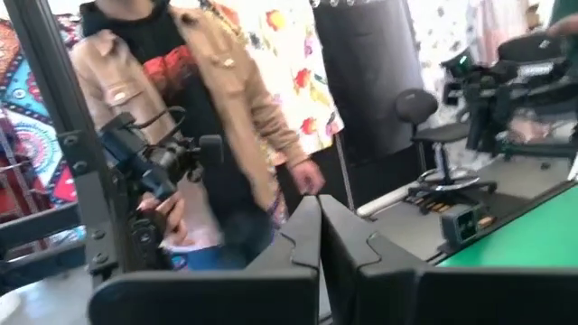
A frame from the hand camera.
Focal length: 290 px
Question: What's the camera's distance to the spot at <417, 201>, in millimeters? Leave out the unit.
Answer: 2358

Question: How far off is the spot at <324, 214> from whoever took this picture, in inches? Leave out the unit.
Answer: 3.5

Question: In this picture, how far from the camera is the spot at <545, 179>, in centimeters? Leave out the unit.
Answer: 235.0

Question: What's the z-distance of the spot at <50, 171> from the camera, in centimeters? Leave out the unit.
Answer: 145.3

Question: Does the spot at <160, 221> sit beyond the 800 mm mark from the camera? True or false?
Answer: False.

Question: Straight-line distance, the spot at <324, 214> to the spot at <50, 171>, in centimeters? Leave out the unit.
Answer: 181.2

